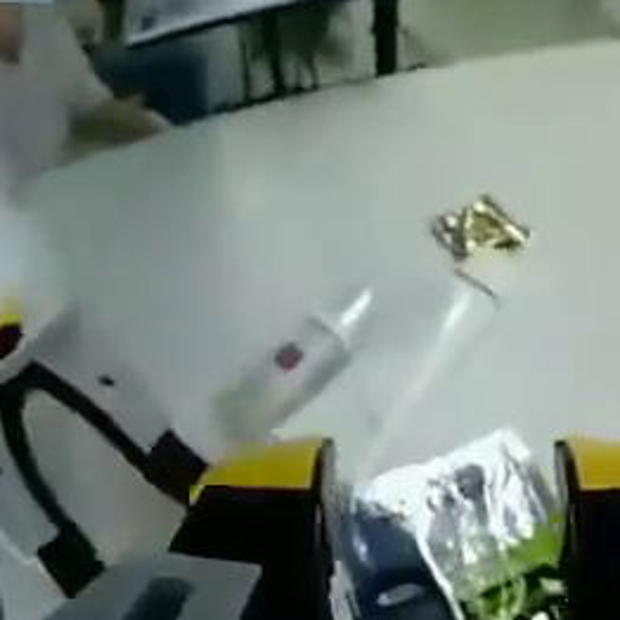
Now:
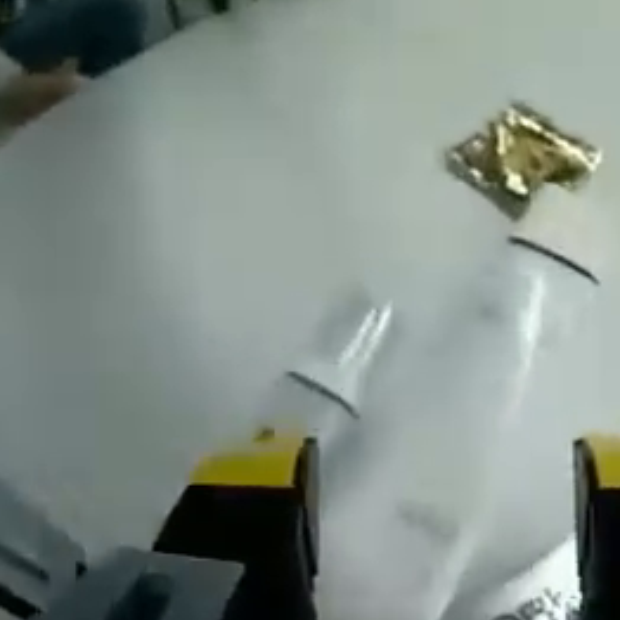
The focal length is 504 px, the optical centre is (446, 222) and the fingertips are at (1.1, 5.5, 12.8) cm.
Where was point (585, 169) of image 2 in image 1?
[521, 243]
